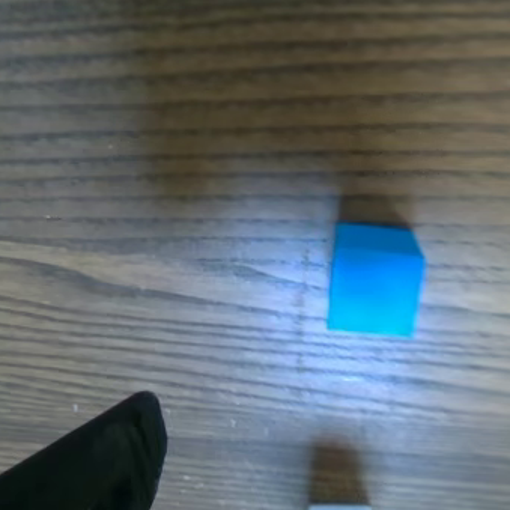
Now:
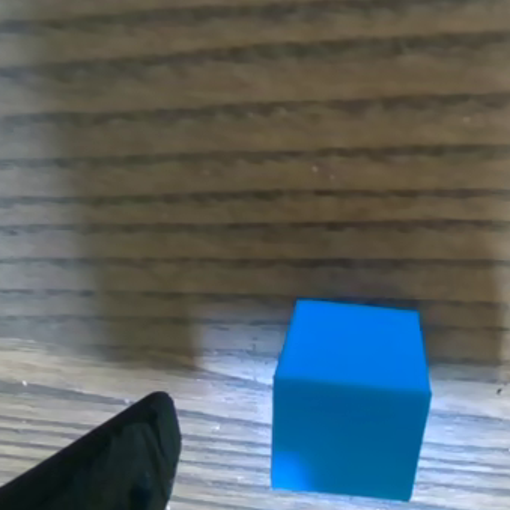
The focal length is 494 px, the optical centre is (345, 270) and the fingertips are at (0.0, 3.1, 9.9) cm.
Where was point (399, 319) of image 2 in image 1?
[401, 235]
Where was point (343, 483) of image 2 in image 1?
[374, 321]
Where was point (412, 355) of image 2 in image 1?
[413, 246]
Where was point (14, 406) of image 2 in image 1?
[132, 307]
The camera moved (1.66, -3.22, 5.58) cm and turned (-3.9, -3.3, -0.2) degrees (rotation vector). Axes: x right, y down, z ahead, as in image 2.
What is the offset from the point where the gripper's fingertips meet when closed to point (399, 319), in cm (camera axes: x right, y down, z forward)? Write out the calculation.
Match in image 1: (401, 235)
Lens distortion: small
Without the rotation = (401, 235) rotated by (3.9, 3.3, 0.2) degrees = (431, 201)
Shift in y = 201 − 319 = -118 px
Pixels from centre = 201 − 270 = -69 px
Depth = (focal length × move down − pixels from centre × move ahead) ÷ shift = (494 × (-3.22) − (-69) × 5.58) ÷ (-118) = (-1590.68 − (-385.02)) ÷ (-118) = -1205.66 ÷ (-118) = 10.2 cm
Right of the camera = (x − centre x) × depth ÷ focal length = (399 − 345) × 10.2 ÷ 494 = 1.1 cm
Down from the camera = (y − centre y) × depth ÷ focal length = (319 − 270) × 10.2 ÷ 494 = 1.0 cm
Offset = (right, down, depth) − fingertips = (1.1, 1.0, 10.2) − (0.0, 3.1, 9.9) = (1.1, -2.1, 0.3) cm
Between the fingers? maybe
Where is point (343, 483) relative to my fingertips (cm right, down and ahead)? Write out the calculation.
Match in image 1: (374, 321)
Lens distortion: small
Without the rotation = (374, 321) rotated by (3.9, 3.3, 0.2) degrees = (402, 288)
Shift in y = 288 − 483 = -195 px
Pixels from centre = 288 − 270 = 18 px
Depth = (focal length × move down − pixels from centre × move ahead) ÷ shift = (494 × (-3.22) − 18 × 5.58) ÷ (-195) = (-1590.68 − 100.44) ÷ (-195) = -1691.12 ÷ (-195) = 8.7 cm
Right of the camera = (x − centre x) × depth ÷ focal length = (343 − 345) × 8.7 ÷ 494 = 0.0 cm
Down from the camera = (y − centre y) × depth ÷ focal length = (483 − 270) × 8.7 ÷ 494 = 3.8 cm
Offset = (right, down, depth) − fingertips = (0.0, 3.8, 8.7) − (0.0, 3.1, 9.9) = (0.0, 0.7, -1.2) cm
Between the fingers? yes
